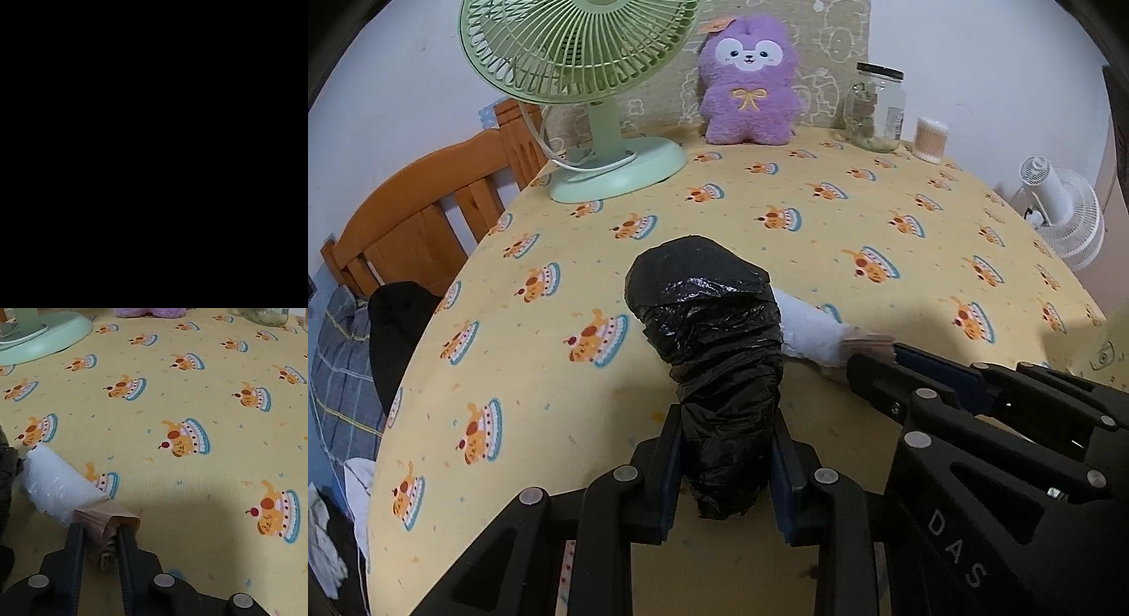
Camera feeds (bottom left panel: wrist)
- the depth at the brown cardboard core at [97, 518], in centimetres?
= 12
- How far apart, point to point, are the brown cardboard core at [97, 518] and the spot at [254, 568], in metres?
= 0.09
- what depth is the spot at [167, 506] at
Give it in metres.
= 0.15
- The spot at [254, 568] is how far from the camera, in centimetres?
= 12
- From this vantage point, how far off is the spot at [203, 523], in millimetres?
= 138
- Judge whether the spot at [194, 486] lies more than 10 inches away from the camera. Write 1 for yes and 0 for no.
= 0
